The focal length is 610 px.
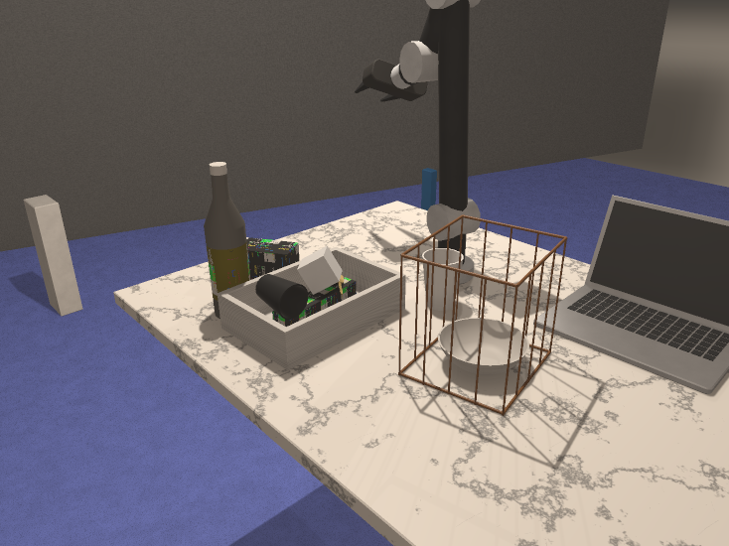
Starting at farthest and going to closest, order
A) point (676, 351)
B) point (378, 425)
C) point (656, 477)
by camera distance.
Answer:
1. point (676, 351)
2. point (378, 425)
3. point (656, 477)

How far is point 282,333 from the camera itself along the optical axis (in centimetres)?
101.2

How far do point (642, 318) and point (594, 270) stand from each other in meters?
0.155

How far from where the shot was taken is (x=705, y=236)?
114.3 cm

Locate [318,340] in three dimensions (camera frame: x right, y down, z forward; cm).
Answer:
(-8.1, 11.7, 107.0)

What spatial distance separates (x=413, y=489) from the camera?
2.610 ft

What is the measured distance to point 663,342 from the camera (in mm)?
1084

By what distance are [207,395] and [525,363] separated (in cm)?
167.8

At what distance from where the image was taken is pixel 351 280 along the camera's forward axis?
4.094 ft

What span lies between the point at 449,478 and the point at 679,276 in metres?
0.660

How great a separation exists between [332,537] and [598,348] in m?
1.098

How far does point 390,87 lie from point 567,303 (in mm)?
588

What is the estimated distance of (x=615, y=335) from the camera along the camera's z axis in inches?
43.73

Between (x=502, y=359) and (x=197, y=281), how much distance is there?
0.683 m

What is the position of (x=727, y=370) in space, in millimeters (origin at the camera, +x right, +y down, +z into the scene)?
(595, 160, 1015)

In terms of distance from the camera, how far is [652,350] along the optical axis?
1063 millimetres

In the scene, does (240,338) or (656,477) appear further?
(240,338)

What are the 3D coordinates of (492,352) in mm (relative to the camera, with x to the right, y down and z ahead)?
(222, 139, 1075)

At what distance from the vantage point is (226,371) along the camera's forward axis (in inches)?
40.78

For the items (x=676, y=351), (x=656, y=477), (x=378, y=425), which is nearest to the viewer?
(x=656, y=477)

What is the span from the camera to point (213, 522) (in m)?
1.863

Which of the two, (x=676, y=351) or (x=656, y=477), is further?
(x=676, y=351)
